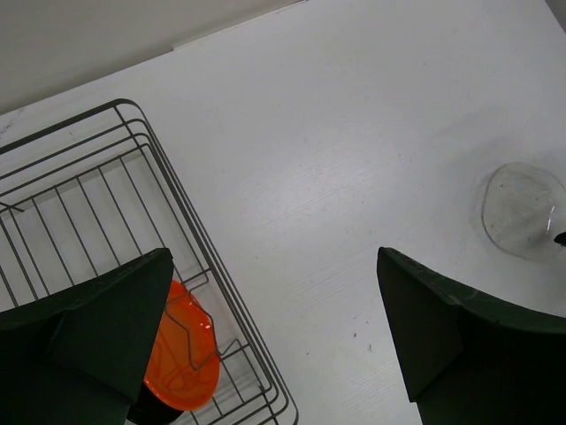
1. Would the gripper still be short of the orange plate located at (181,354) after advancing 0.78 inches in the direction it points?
yes
